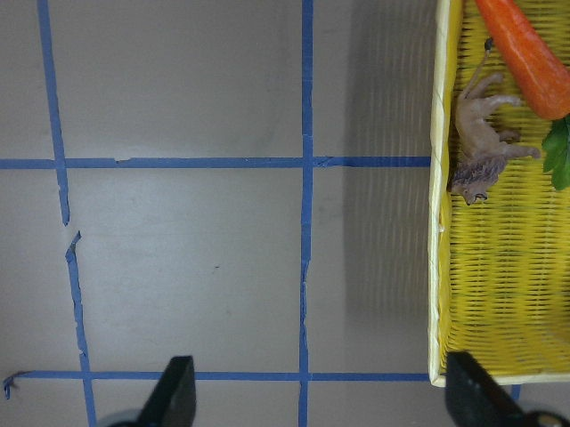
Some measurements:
In camera coordinates, point (345, 44) has a depth of 378 millimeters.
In this image, the depth of point (481, 341) is roughly 409 millimeters.
The z-distance from the camera to point (58, 36) is 382 millimeters.
The segment joining point (386, 137) and point (481, 341) has a length of 222 millimeters.
From the viewpoint of this photo, point (459, 51) is 370 millimeters away.
